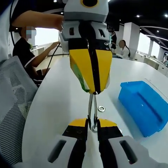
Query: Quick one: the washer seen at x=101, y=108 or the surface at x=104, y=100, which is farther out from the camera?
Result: Looks like the surface at x=104, y=100.
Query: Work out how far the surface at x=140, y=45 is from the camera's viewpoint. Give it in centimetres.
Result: 342.8 cm or so.
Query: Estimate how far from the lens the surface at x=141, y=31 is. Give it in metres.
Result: It's about 3.003 m away.
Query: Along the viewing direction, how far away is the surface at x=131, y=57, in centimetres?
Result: Roughly 193.6 cm from the viewpoint.
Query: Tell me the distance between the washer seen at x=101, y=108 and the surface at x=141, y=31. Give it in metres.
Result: Somewhere around 5.995 m.
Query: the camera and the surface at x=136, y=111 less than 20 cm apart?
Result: Yes
